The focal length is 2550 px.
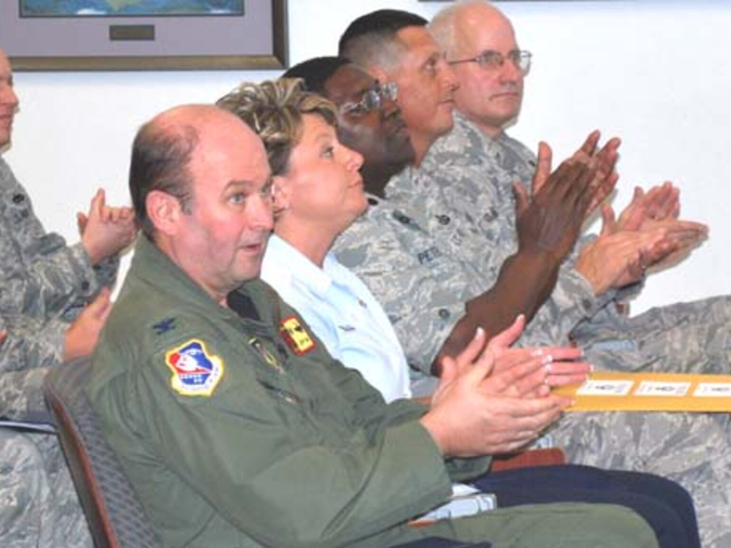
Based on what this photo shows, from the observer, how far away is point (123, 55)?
757 centimetres

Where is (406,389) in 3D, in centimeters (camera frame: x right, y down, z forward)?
(8, 21, 473)

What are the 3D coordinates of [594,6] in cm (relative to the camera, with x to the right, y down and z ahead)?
(67, -79, 752)

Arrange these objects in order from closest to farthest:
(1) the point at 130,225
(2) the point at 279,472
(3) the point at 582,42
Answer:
(2) the point at 279,472
(1) the point at 130,225
(3) the point at 582,42

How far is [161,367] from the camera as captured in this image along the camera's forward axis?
10.8 feet

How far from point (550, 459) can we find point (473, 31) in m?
1.86

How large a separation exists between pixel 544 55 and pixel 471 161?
62.2 inches

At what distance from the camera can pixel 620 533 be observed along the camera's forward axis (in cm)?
380

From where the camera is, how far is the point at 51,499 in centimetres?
504

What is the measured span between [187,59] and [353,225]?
2.54 m

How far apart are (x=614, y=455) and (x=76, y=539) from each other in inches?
44.5

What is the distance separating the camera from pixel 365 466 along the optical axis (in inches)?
132

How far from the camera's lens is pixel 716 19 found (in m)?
7.52

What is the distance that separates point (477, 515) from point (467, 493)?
197 mm

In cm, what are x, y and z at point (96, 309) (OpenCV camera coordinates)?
(-57, 8, 546)

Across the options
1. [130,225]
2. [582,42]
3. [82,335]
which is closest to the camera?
[82,335]

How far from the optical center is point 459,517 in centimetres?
391

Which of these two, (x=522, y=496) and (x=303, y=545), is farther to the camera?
(x=522, y=496)

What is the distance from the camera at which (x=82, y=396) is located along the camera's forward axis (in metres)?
3.37

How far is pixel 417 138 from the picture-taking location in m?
5.84

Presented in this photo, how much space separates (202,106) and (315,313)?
0.79 meters

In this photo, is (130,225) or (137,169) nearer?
(137,169)
